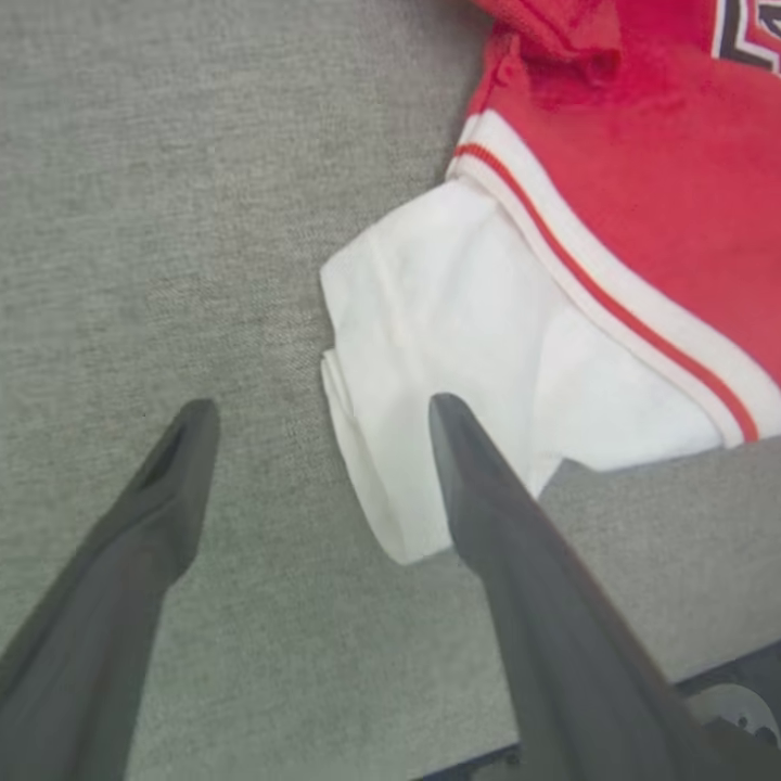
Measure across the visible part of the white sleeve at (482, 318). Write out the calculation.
Physical span ≈ 8.0 cm
Edge pixels: (434, 190), (545, 483)
Span in pixels = √((545 − 434)² + (483 − 190)²) = 313 px
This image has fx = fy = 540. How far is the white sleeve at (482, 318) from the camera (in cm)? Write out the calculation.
Distance from the camera = focal length × physical span / span in pixels = 540 × 8.0 / 313 = 13.8 cm
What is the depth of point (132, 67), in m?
0.14
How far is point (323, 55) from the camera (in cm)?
14.5
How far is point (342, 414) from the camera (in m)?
0.14
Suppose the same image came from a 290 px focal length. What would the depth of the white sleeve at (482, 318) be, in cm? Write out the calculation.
Distance from the camera = focal length × physical span / span in pixels = 290 × 8.0 / 313 = 7.4 cm
